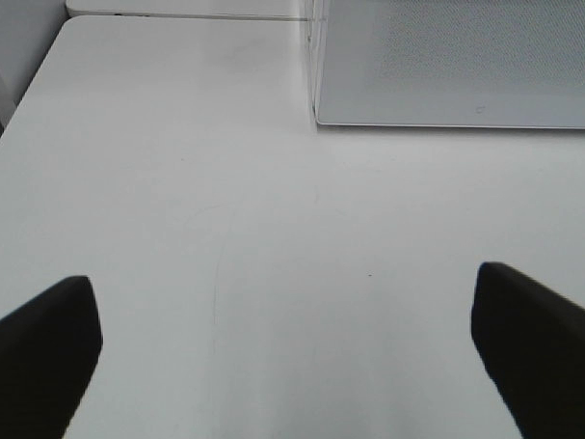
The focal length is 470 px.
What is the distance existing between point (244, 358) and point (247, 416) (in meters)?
0.042

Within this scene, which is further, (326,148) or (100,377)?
(326,148)

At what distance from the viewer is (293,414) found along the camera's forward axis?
345mm

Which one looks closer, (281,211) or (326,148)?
(281,211)

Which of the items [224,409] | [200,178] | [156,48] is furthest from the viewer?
[156,48]

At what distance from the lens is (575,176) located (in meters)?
0.504

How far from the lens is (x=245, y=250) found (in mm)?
432

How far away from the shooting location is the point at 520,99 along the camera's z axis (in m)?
0.505

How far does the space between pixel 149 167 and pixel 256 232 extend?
142 millimetres

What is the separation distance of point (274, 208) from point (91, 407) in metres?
0.225

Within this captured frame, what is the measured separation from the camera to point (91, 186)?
0.474 m

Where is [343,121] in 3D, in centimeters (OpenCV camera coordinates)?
(5.6, -10.8, 52.0)

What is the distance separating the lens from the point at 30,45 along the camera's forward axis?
23.58 inches

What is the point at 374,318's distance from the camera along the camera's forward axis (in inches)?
15.51

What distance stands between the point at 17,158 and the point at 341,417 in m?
0.409

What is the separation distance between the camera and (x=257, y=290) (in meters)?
0.406

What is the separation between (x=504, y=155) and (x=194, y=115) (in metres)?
0.349

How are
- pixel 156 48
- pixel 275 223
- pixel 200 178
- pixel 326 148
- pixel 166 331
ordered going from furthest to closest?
1. pixel 156 48
2. pixel 326 148
3. pixel 200 178
4. pixel 275 223
5. pixel 166 331

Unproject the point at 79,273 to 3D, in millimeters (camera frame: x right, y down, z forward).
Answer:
(-183, 46, 411)

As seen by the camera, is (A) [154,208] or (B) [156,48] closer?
(A) [154,208]

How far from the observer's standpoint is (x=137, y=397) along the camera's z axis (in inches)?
13.72

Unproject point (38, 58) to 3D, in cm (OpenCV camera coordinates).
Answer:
(-33.3, -21.1, 61.8)

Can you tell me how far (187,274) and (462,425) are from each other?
242mm
